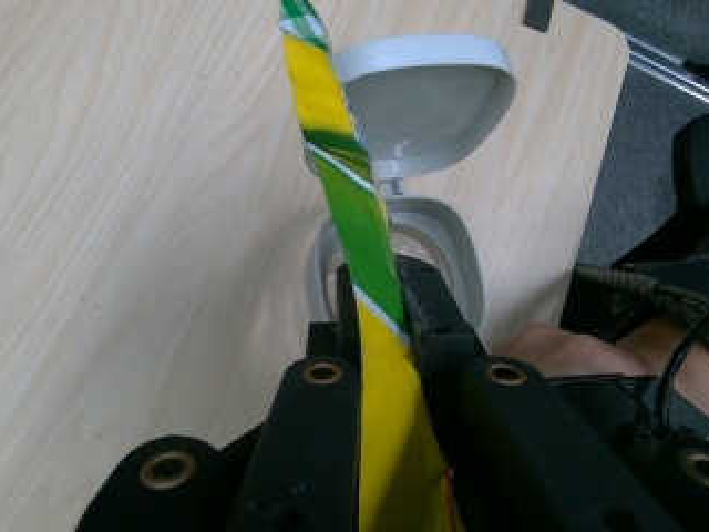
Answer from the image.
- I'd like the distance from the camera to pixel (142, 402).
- The depth is 27 cm.
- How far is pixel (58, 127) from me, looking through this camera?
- Depth: 30 cm.
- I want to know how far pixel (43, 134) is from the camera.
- The camera is 30 cm from pixel (43, 134).
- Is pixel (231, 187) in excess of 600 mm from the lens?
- no
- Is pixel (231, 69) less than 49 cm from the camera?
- yes
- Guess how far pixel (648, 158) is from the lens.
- Depth: 115 cm.
